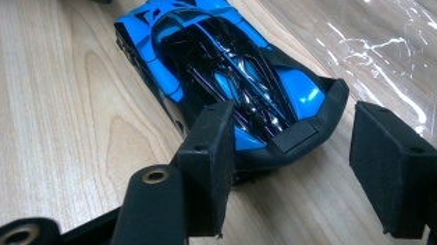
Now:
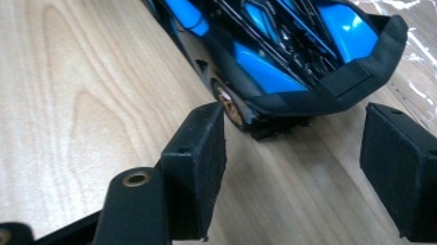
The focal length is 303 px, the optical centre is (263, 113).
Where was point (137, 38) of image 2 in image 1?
hidden
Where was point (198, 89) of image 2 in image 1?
hidden
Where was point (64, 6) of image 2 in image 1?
[101, 51]
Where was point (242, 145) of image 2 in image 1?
hidden
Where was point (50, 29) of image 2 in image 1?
[91, 70]
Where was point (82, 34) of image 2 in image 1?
[116, 72]
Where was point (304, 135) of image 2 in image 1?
hidden
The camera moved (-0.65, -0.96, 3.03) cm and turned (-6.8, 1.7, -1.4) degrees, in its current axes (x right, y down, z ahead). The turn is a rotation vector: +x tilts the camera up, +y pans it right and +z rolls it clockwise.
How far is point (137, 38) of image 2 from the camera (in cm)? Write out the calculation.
Match in image 1: hidden, so can't triangulate
Estimated depth: about 14.4 cm
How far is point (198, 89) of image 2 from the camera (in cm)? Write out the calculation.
Match in image 1: hidden, so can't triangulate
Estimated depth: about 13.1 cm
